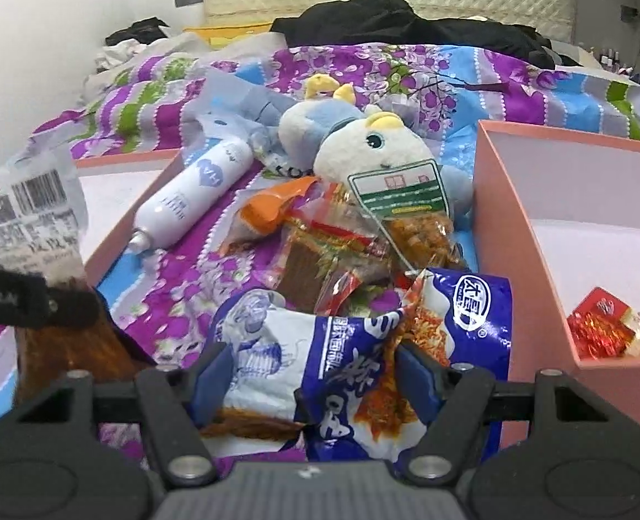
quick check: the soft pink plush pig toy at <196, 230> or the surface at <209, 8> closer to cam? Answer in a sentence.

This image doesn't seem to have a soft pink plush pig toy in it.

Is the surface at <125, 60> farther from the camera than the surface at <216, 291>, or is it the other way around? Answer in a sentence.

When the surface at <125, 60> and the surface at <216, 291> are compared by camera distance, the farther is the surface at <125, 60>.

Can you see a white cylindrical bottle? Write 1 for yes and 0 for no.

1

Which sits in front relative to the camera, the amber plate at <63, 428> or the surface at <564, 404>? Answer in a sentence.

I can't find the amber plate in this picture.

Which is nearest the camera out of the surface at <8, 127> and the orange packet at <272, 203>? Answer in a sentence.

Of the surface at <8, 127> and the orange packet at <272, 203>, the camera is closer to the orange packet at <272, 203>.

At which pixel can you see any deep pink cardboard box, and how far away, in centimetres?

<526, 263>, 22.8cm

